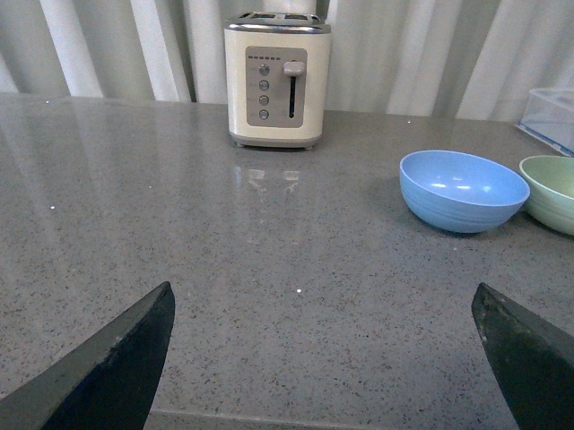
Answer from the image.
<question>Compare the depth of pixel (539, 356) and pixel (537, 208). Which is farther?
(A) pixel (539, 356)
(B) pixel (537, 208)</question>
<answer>B</answer>
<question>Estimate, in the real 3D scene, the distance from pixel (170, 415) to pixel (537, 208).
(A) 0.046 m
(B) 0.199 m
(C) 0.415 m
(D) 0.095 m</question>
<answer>C</answer>
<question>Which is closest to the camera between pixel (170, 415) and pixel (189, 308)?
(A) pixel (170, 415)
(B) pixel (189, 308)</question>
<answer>A</answer>
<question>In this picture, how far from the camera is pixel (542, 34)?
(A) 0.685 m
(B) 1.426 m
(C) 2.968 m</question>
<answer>A</answer>
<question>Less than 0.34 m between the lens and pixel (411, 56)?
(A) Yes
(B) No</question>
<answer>B</answer>
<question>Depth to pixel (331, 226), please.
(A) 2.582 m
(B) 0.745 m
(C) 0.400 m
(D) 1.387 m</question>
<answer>C</answer>
